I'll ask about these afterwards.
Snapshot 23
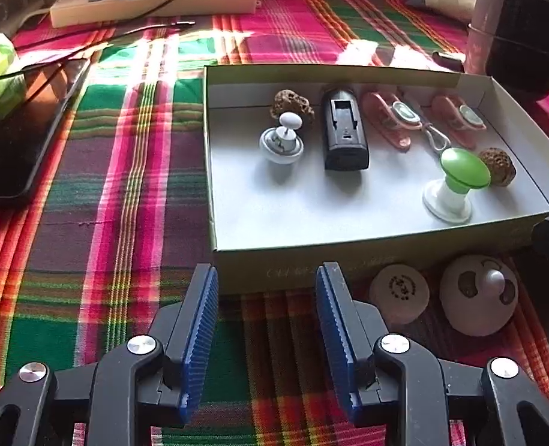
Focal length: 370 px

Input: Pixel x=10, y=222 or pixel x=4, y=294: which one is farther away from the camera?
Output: pixel x=10, y=222
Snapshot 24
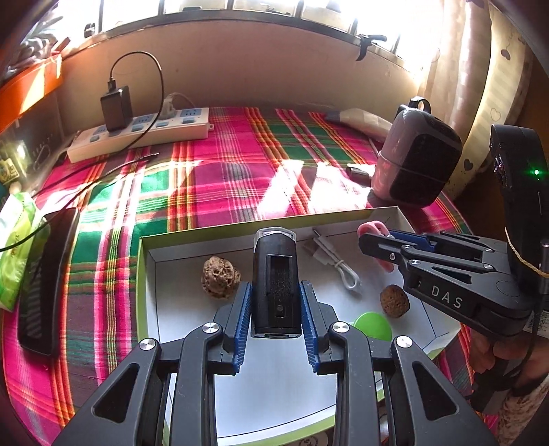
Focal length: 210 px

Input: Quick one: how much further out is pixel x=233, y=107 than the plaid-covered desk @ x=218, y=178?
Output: My estimate is 13.4 centimetres.
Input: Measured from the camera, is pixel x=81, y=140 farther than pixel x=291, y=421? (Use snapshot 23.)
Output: Yes.
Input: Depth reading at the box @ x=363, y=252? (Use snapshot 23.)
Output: 15.1 centimetres or so.
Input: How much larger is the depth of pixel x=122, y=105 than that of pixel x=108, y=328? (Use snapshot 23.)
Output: by 9.7 centimetres
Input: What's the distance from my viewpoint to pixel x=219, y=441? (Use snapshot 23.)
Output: Approximately 12.6 centimetres.
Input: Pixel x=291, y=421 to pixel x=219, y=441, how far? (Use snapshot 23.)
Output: The distance is about 2.9 centimetres.
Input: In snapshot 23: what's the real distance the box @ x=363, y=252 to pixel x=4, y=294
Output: Looks like 17.5 centimetres.
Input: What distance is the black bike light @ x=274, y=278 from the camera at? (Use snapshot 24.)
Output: Approximately 11.0 centimetres.
